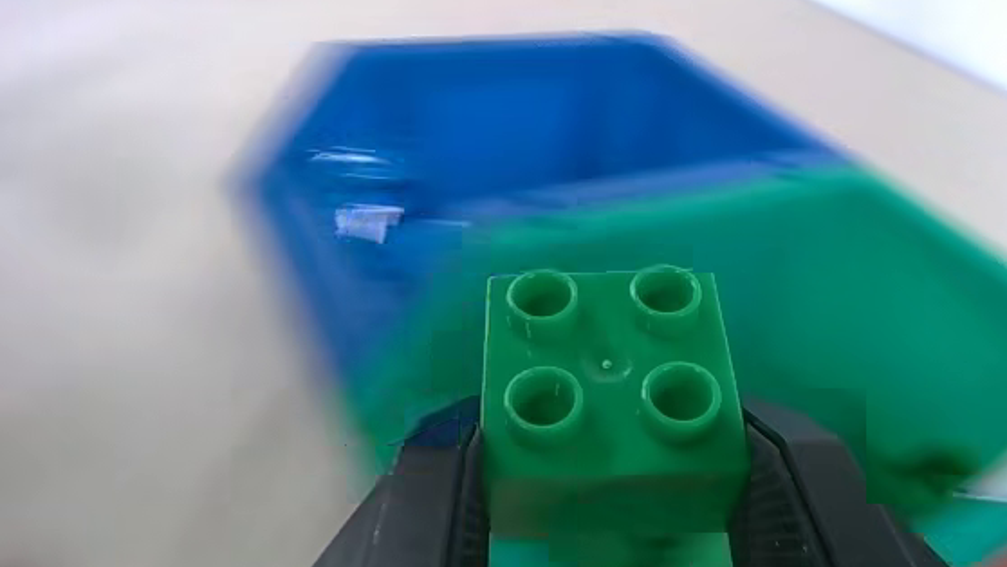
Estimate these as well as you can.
In reality, the green block at (610, 412) is 3.1cm wide.
Measured from the camera, the green block at (610, 412) is 8.7cm away.
